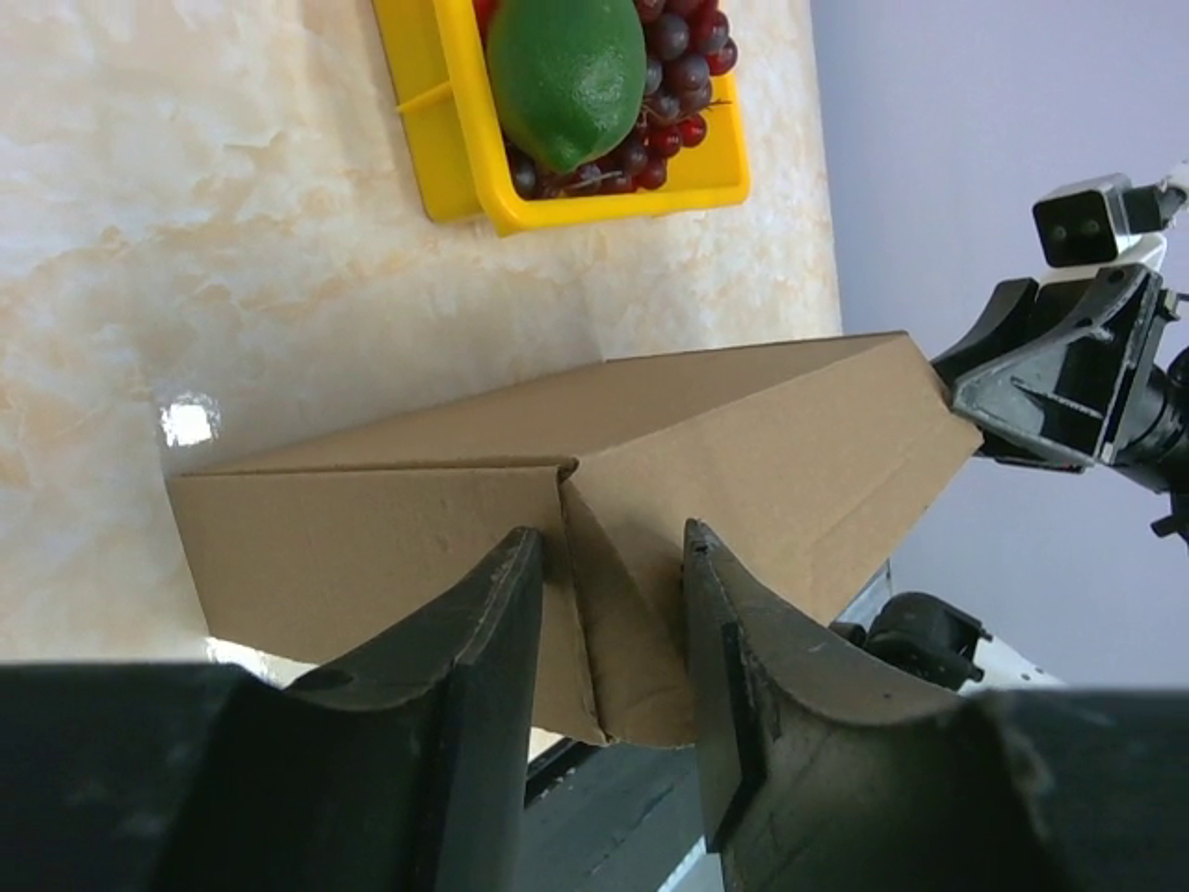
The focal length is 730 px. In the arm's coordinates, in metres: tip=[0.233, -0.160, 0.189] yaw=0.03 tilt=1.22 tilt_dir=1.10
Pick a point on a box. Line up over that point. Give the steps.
Box: at (810, 450)
Going straight down, the gripper lands at: (608, 540)
Error right in the image ≈ 0.083 m
Error up in the image ≈ 0.024 m
Image right, in the arm's axes = (cos(yaw), sin(yaw)) = (cos(0.03), sin(0.03)) = (1.000, 0.030)
Image up, in the arm's axes = (-sin(yaw), cos(yaw)) = (-0.030, 1.000)
Move = error right * image right + error up * image up = 0.083 * (1.000, 0.030) + 0.024 * (-0.030, 1.000) = (0.082, 0.026) m
Goal = tip + move = (0.233, -0.160) + (0.082, 0.026) = (0.315, -0.134) m
Length of the move = sqrt(0.082^2 + 0.026^2) = 0.086 m
Lined up before the move (within 0.02 m)? 0.086 >= 0.02, so no
